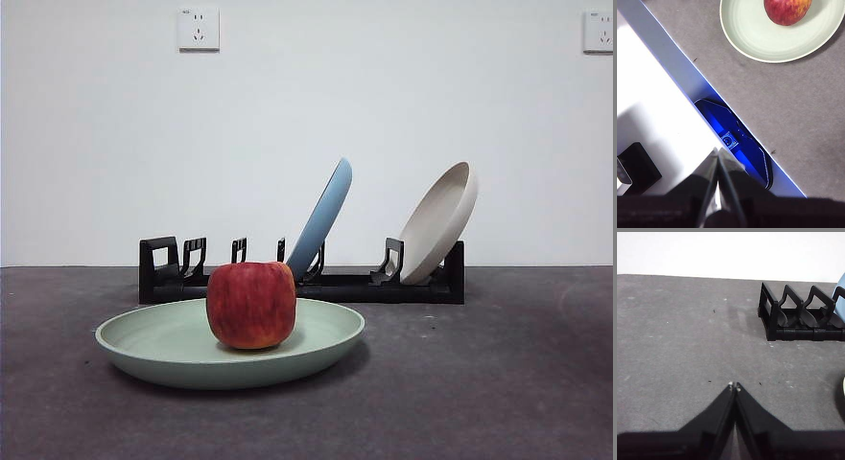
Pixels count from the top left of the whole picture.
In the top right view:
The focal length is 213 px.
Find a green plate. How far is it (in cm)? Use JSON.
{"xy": [762, 40], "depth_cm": 37.7}
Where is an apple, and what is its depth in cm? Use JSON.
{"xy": [787, 10], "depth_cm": 31.5}
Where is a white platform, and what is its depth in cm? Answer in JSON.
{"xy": [634, 104], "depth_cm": 41.9}
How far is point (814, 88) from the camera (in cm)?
34.8
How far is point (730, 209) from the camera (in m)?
0.090
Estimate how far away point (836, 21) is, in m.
0.335
